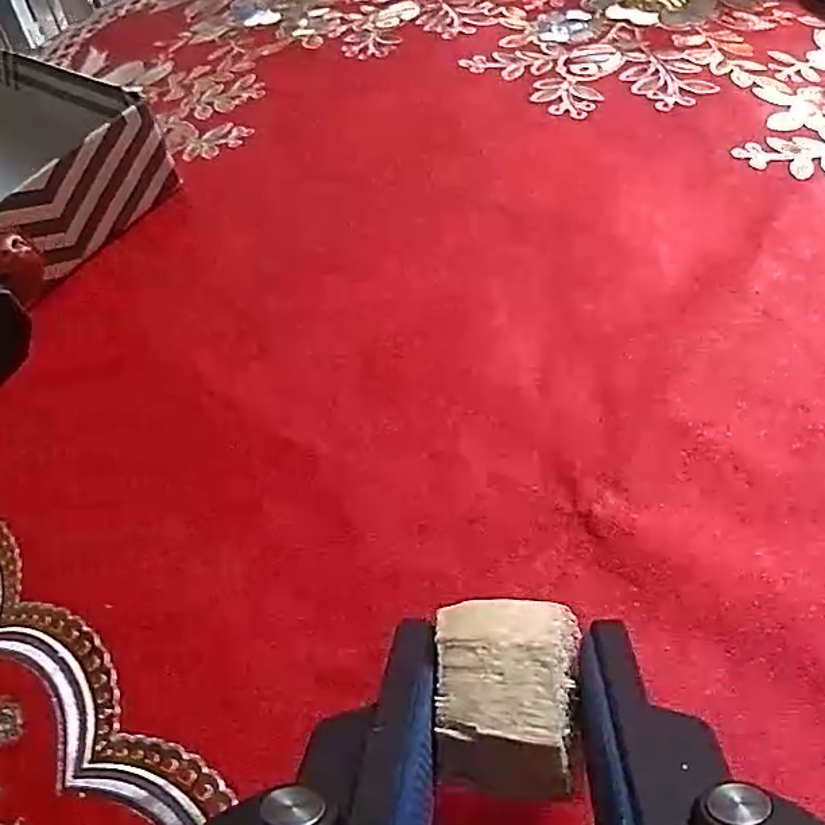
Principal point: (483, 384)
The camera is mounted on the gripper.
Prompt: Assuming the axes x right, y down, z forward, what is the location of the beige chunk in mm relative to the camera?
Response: (2, 29, 107)

